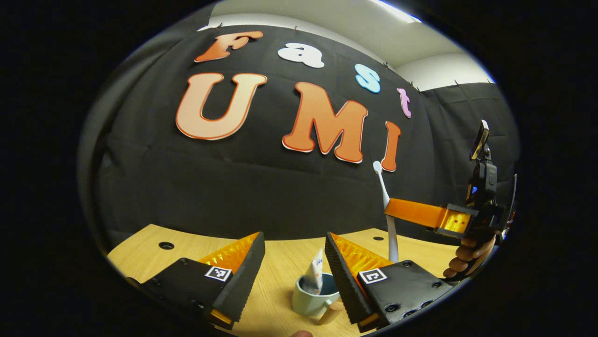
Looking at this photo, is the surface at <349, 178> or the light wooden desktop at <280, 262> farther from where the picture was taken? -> surface at <349, 178>
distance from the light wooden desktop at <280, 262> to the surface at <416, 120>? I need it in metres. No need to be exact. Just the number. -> 1.43
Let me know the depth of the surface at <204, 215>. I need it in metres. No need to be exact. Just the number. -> 0.41
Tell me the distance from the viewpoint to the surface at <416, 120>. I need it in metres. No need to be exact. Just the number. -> 0.90
